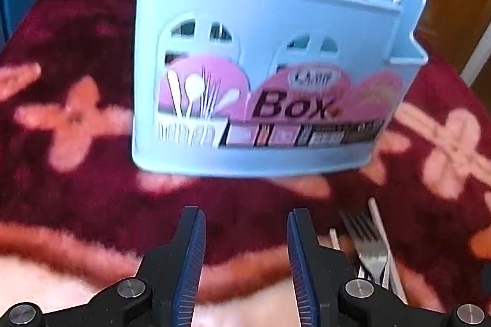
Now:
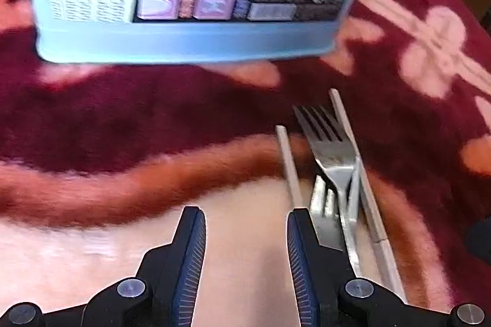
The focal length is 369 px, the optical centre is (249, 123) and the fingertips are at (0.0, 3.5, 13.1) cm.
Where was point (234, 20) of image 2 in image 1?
[297, 145]
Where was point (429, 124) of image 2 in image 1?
[443, 222]
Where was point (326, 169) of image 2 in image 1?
[366, 262]
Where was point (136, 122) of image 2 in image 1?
[224, 227]
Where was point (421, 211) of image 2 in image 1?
[436, 290]
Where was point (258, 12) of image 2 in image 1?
[316, 138]
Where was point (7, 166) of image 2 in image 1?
[123, 257]
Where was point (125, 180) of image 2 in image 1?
[220, 271]
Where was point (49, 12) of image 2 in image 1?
[153, 134]
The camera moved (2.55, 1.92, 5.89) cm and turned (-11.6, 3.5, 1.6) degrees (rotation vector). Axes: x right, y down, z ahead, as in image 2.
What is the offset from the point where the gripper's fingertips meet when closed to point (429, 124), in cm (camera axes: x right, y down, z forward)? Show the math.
In image 1: (443, 222)
Lens distortion: too large to triangulate
Estimated depth ≈ 21.5 cm
Right of the camera ≈ 11.4 cm
Down from the camera ≈ 0.1 cm
From the fingertips = (right, down, depth) - fingertips = (11.4, 0.1, 21.5) - (0.0, 3.5, 13.1) = (11.4, -3.4, 8.4) cm
Would closing now pinch that exact spot? no
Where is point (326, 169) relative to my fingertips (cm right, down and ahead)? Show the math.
In image 1: (366, 262)
Lens distortion: too large to triangulate
Estimated depth ≈ 16.5 cm
Right of the camera = (x - centre x) · depth / focal length = (326 - 249) · 16.5 / 369 = 3.4 cm
Down from the camera = (y - centre y) · depth / focal length = (169 - 123) · 16.5 / 369 = 2.1 cm
From the fingertips = (right, down, depth) - fingertips = (3.4, 2.1, 16.5) - (0.0, 3.5, 13.1) = (3.4, -1.4, 3.4) cm
Would closing now pinch that exact spot? no
